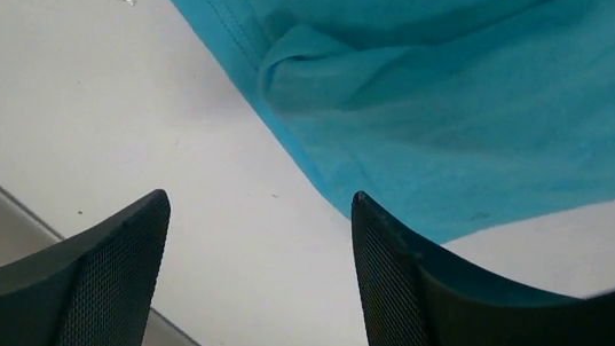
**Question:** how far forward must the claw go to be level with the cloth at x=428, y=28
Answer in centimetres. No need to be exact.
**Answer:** approximately 5cm

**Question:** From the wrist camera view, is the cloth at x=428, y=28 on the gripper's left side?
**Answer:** no

